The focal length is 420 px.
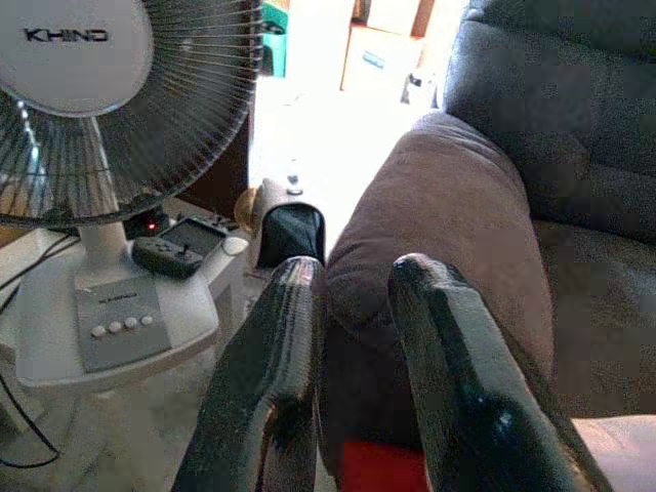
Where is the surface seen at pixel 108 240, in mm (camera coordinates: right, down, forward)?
(-306, -11, 567)

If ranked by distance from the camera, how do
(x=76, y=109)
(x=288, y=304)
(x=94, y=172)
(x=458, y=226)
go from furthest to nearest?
(x=458, y=226)
(x=94, y=172)
(x=76, y=109)
(x=288, y=304)

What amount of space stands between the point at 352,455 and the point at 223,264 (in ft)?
1.262

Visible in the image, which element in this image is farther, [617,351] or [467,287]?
[617,351]

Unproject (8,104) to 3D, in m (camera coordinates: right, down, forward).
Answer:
(-0.234, -0.106, 0.299)

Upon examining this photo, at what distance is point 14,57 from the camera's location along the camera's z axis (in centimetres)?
26.5

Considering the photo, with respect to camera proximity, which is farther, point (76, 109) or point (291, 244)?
point (291, 244)

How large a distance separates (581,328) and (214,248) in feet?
1.915

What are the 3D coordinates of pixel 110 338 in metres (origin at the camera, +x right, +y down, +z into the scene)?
(-0.278, 0.114, 0.520)

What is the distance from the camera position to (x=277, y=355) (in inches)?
2.49

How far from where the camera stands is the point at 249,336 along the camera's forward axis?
0.226 ft

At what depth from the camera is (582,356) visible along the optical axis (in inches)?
21.37

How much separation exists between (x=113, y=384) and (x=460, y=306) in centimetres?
55.3

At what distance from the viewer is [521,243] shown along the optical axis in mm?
546

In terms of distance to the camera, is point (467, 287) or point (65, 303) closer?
point (467, 287)

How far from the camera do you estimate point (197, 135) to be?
417 mm

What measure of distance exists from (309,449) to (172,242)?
2.073 feet

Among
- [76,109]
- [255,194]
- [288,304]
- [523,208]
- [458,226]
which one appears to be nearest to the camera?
[288,304]

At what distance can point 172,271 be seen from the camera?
609 mm

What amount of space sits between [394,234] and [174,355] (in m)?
0.330

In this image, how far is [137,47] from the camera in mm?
297

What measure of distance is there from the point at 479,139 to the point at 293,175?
1.846ft

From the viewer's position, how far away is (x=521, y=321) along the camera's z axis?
43.9 cm
